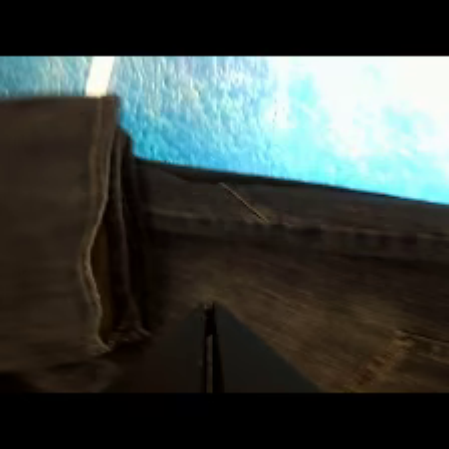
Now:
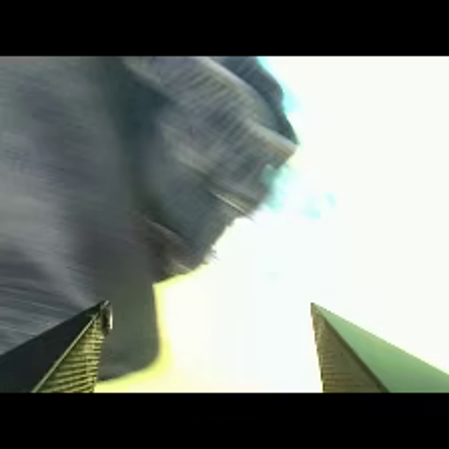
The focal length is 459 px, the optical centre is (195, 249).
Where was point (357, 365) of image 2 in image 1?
on the gripper
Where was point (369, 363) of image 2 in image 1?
on the gripper
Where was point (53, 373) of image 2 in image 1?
on the gripper
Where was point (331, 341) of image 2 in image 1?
on the gripper
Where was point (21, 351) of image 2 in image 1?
on the gripper
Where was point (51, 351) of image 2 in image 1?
on the gripper
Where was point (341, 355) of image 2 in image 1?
on the gripper
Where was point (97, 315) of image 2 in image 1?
on the gripper
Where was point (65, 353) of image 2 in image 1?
on the gripper
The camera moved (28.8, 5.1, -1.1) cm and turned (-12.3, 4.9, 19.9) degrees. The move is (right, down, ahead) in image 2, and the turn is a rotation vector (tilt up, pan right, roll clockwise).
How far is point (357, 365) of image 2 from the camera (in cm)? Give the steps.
Same point in image 1: it moves with the camera, so can't triangulate
Estimated depth: about 12.5 cm
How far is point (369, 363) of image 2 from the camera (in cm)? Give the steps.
Same point in image 1: it moves with the camera, so can't triangulate
Estimated depth: about 11.8 cm
